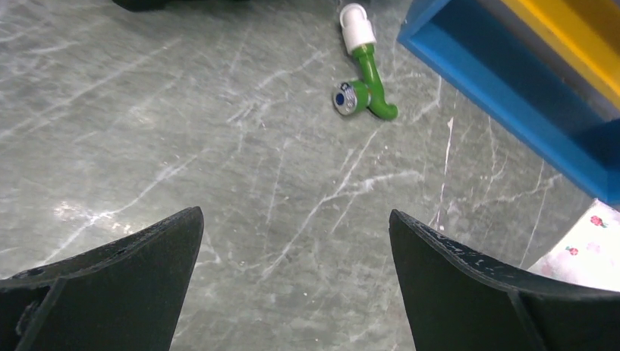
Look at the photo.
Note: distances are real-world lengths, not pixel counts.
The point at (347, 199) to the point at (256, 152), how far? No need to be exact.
117 millimeters

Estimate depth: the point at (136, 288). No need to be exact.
91 millimeters

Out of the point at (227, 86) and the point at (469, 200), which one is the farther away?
the point at (469, 200)

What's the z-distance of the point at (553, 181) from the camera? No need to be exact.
565 millimeters

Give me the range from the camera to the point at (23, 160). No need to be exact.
259 millimeters

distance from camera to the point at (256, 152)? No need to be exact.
346 millimeters

